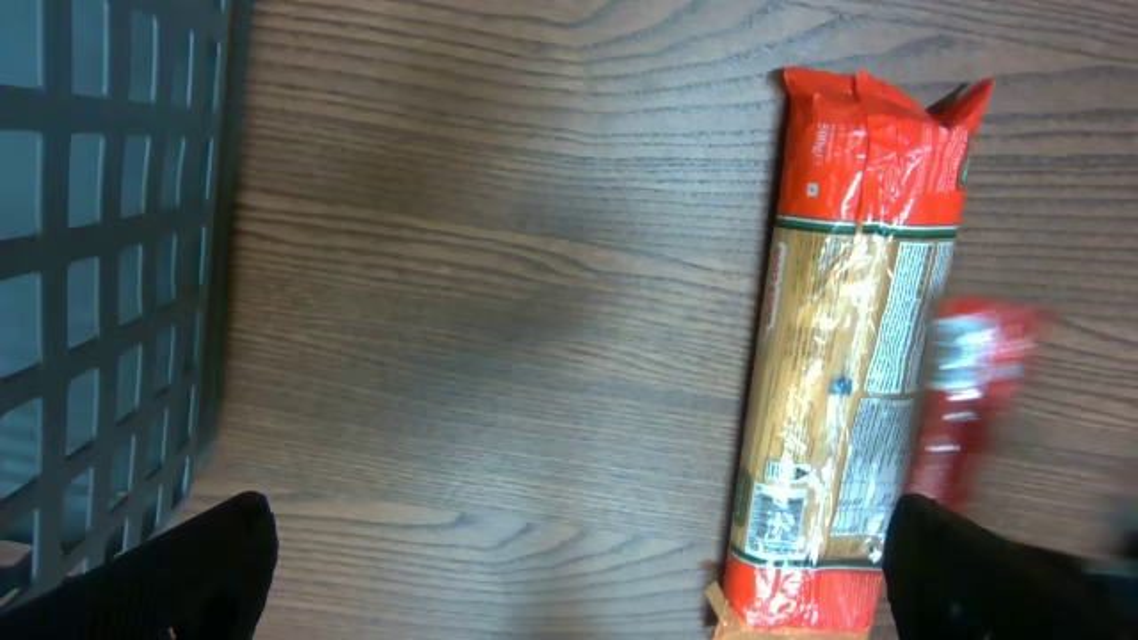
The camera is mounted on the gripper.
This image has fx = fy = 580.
<question>In three-dimensional space, how far apart are the small barcode label at (779, 507) and the packet at (854, 338)?</question>
<answer>Straight line: 0.095 metres.</answer>
<question>Does the small barcode label have a width larger than 0.07 metres?</question>
<answer>no</answer>
<question>Estimate how far from the lens the packet is.</question>
<answer>It's about 0.270 metres away.</answer>
